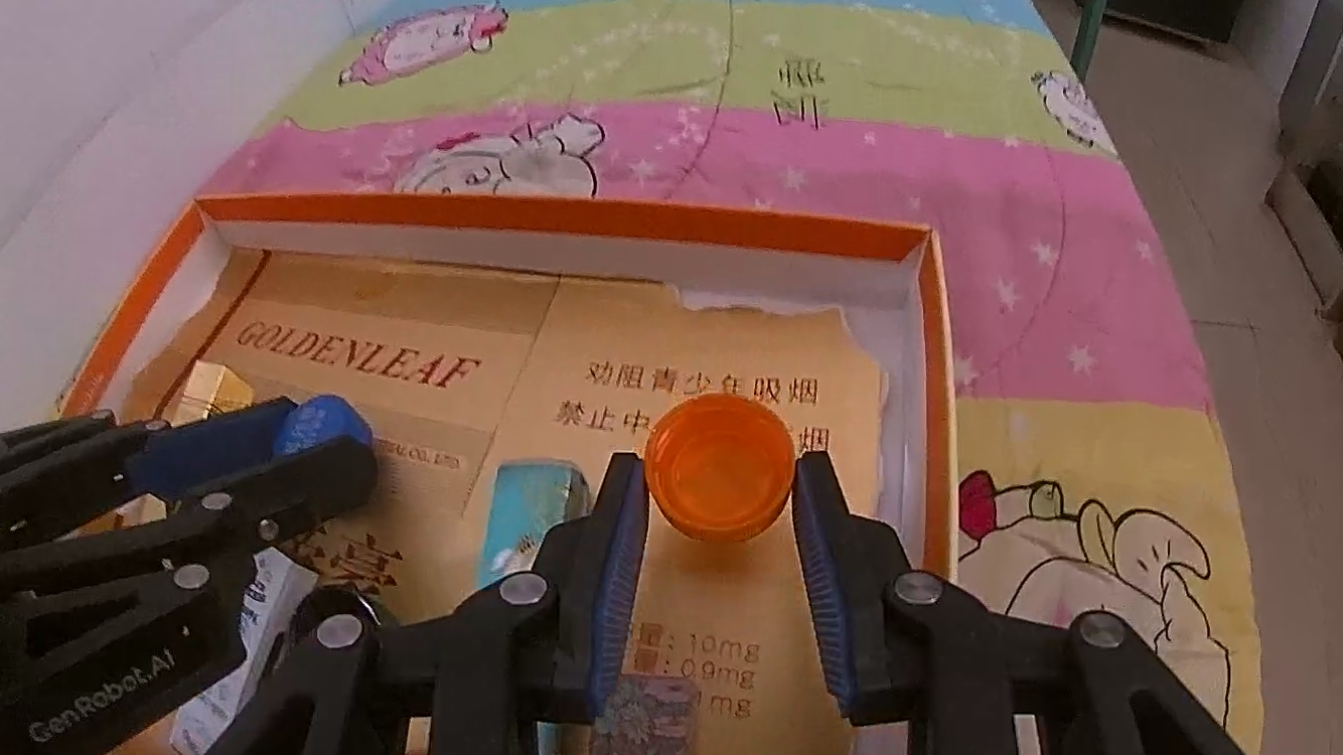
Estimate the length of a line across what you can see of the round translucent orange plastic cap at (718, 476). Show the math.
Actual size ≈ 3.1 cm
Edge pixels: (718, 393), (718, 543)
Apparent size = 543 − 393 = 150 px
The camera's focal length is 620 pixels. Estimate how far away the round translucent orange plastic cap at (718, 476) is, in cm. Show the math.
Depth = focal length × actual size ÷ apparent size = 620 × 3.1 ÷ 150 = 12.8 cm
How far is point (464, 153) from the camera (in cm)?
24.7
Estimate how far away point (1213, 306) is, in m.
0.806
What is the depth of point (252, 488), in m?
0.101
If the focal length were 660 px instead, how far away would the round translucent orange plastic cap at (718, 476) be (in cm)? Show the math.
Depth = focal length × actual size ÷ apparent size = 660 × 3.1 ÷ 150 = 13.6 cm
